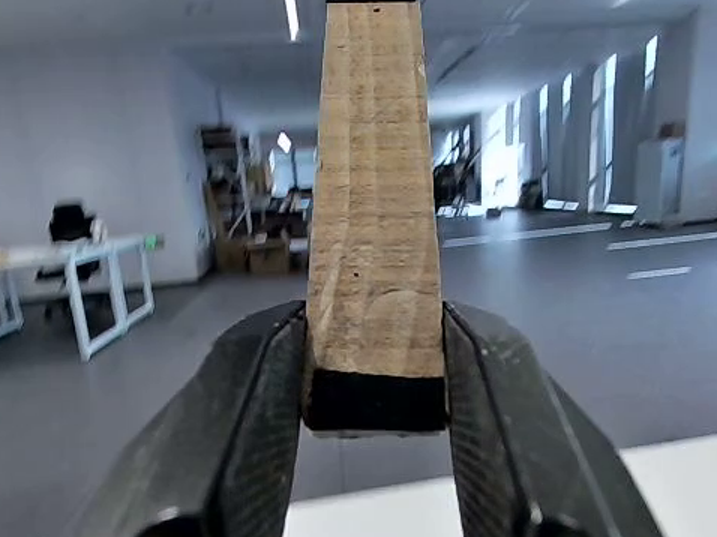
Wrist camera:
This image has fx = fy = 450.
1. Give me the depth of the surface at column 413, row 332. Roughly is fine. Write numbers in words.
Nine centimetres.
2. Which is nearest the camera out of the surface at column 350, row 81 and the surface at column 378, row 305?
The surface at column 378, row 305.
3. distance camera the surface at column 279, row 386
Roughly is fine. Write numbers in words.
Eight centimetres.
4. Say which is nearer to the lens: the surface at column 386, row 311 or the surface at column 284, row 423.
The surface at column 284, row 423.
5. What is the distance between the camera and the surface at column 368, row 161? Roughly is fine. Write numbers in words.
Eleven centimetres.
